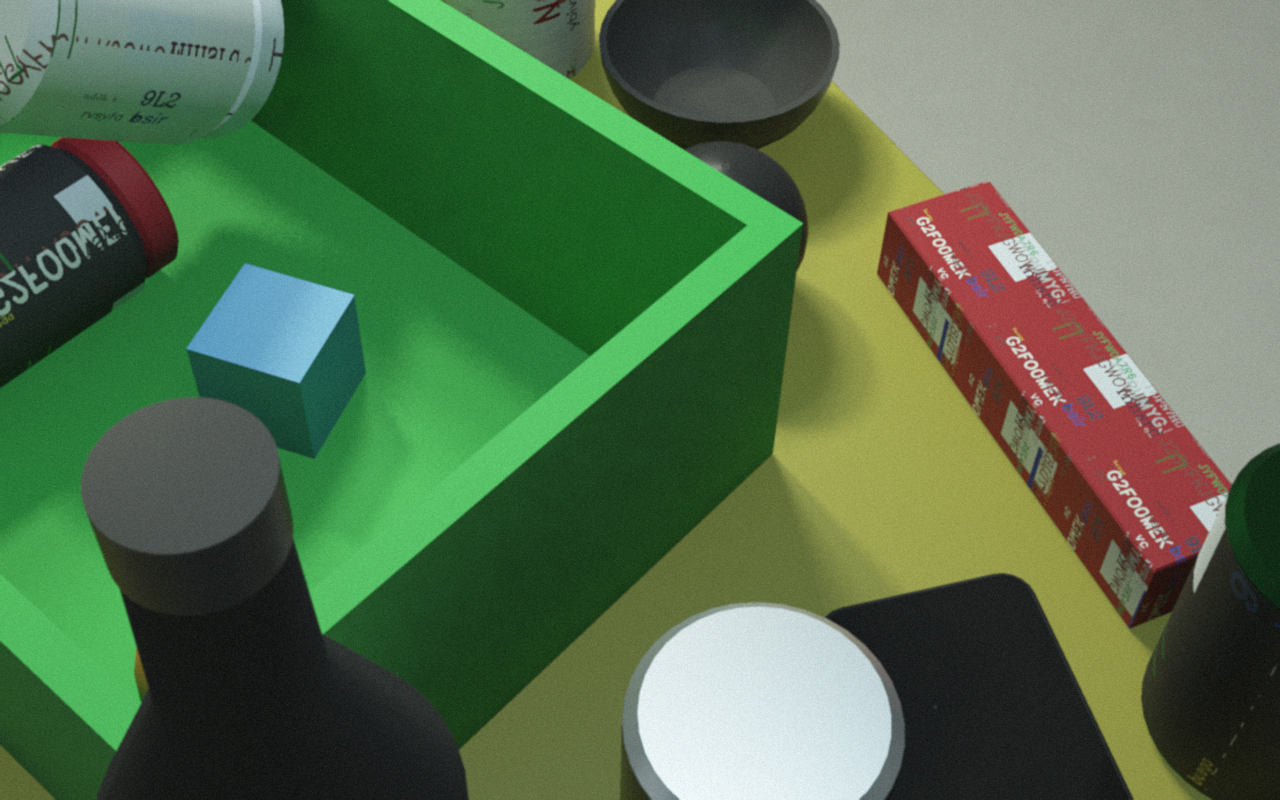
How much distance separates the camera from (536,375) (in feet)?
2.218

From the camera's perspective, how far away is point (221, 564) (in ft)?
0.890

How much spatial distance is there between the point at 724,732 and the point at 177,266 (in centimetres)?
34.7

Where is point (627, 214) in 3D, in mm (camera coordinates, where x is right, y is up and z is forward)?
(-4, 63, 607)

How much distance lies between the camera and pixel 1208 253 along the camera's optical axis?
1.726 meters

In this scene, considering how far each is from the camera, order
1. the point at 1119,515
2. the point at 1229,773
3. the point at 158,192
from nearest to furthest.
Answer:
1. the point at 1229,773
2. the point at 1119,515
3. the point at 158,192

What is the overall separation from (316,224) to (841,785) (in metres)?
0.366

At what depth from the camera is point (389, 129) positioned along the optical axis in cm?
68.4

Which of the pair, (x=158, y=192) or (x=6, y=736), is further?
(x=158, y=192)

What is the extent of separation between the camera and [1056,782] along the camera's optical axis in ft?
1.865

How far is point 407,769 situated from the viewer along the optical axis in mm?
345

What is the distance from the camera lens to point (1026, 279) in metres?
0.667

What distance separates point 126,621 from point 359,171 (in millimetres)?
212

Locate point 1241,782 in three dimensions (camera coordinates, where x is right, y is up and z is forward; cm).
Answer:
(18.6, -11.9, 55.6)

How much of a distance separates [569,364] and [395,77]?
124 mm

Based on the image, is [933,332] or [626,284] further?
[933,332]

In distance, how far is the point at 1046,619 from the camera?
608 mm
